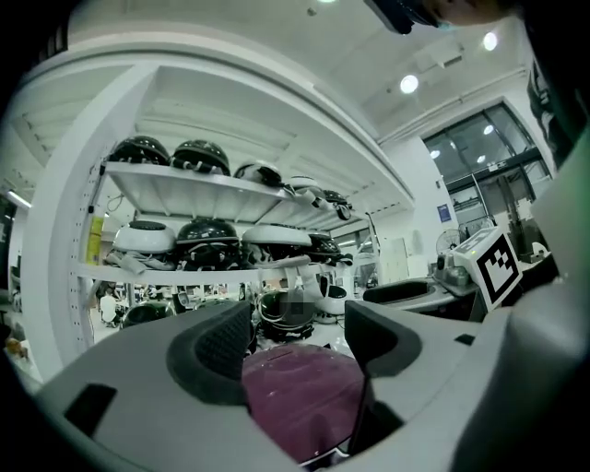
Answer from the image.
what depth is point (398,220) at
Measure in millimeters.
3638 mm
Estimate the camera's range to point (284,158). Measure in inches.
66.4 in
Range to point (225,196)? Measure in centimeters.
72.6 cm
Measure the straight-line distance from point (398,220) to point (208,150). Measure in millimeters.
4666 mm
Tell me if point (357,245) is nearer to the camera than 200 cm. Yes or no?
No
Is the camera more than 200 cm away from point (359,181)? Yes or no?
Yes
